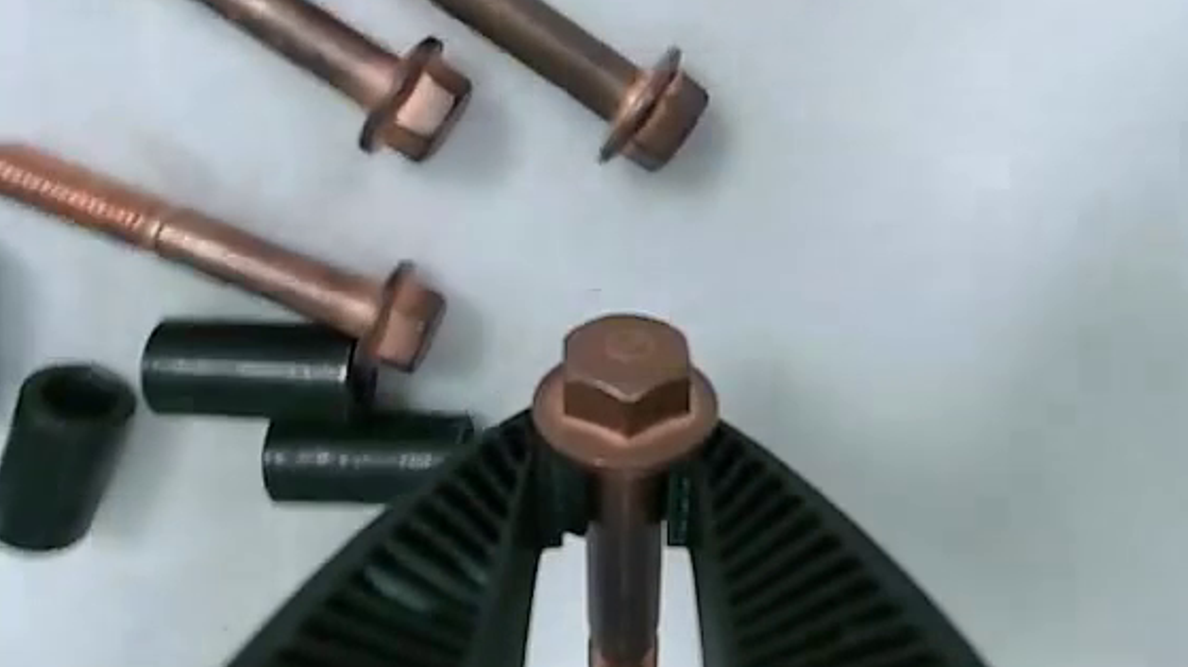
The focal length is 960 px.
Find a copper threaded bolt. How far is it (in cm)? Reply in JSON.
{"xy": [394, 313], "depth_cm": 16.0}
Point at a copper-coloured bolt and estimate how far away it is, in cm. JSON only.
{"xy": [653, 105], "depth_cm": 14.4}
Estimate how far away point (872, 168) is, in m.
0.16
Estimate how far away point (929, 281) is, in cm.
17.2
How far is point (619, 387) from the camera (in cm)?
11.3
